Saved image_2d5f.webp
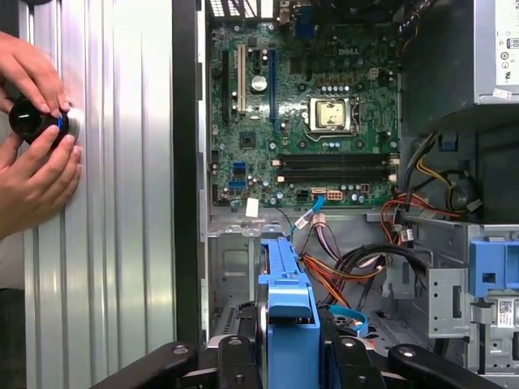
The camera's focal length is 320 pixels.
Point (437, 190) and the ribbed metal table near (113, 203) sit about 44 centimetres from each other.
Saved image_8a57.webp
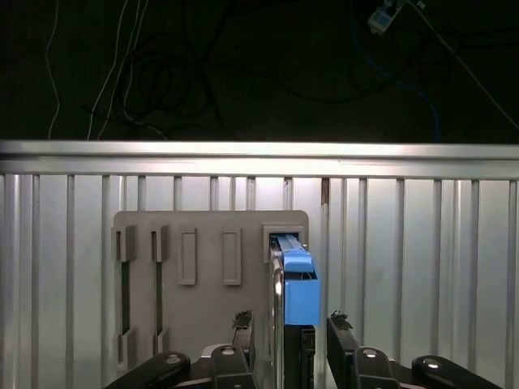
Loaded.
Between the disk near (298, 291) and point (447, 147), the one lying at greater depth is point (447, 147).
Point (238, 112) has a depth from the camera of 118 centimetres.
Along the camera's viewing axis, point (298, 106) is 117 centimetres out.
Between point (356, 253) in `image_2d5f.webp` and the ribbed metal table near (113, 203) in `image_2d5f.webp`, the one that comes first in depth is point (356, 253) in `image_2d5f.webp`.
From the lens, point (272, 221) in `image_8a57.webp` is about 34 centimetres away.
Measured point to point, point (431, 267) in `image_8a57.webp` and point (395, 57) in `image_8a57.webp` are 105 centimetres apart.
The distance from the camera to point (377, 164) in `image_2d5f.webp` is 42 centimetres.
